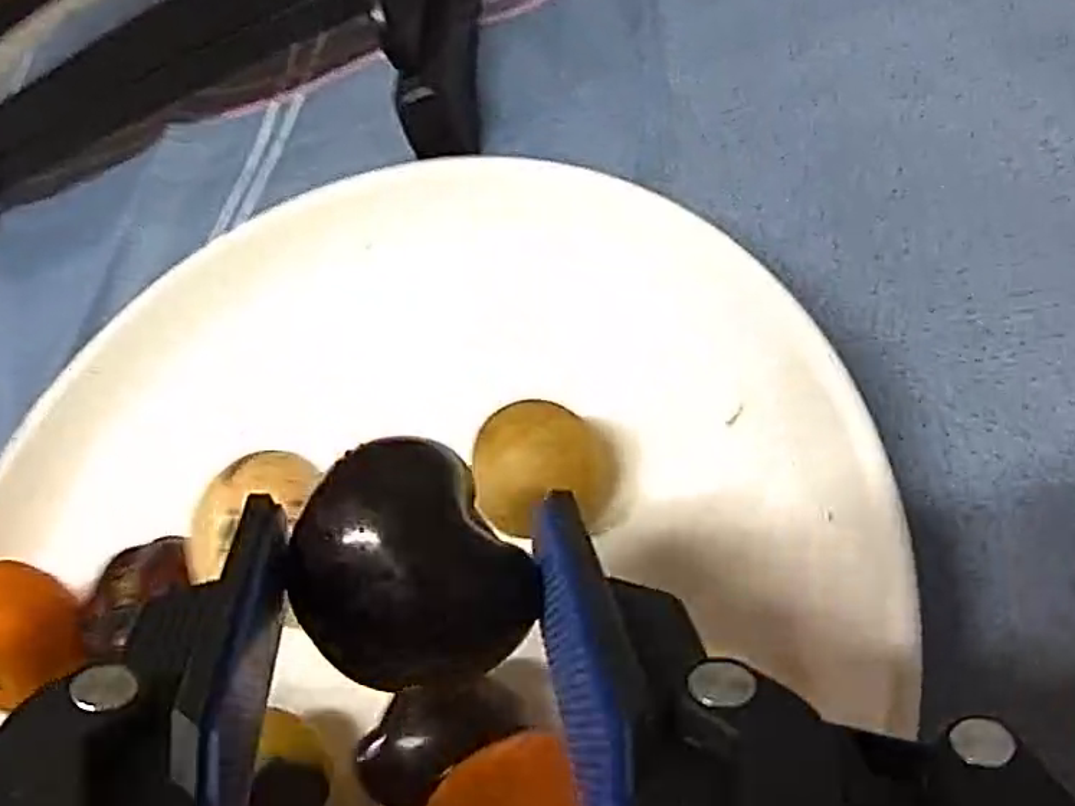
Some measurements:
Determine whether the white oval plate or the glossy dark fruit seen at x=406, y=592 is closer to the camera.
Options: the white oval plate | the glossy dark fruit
the glossy dark fruit
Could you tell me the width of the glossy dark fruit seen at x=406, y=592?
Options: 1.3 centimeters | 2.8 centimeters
2.8 centimeters
